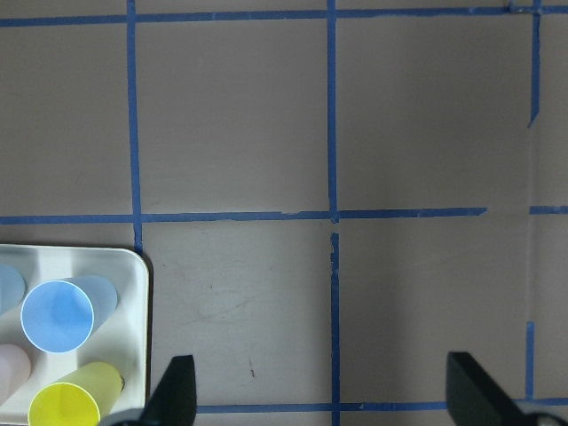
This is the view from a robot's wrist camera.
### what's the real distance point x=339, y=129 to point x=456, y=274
23 cm.

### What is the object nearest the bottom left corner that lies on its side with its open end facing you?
A yellow-green cup

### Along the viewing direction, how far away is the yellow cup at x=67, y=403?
47 cm.

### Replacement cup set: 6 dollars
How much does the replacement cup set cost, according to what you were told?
6 dollars

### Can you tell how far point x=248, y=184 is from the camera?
50 cm.

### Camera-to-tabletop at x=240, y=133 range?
50 cm.

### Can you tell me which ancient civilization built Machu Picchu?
Machu Picchu was built by the Inca civilization in the 15th century.

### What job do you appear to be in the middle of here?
I seem to be moving cups between a container and a taped-off work surface.

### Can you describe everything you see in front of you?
I'm looking down at a plain grey-brown surface marked into a grid with strips of blue tape, some of which have gaps. A white tray at the lower left holds blue, pink and yellow-green cups. Two dark gripper fingers show along the bottom edge.

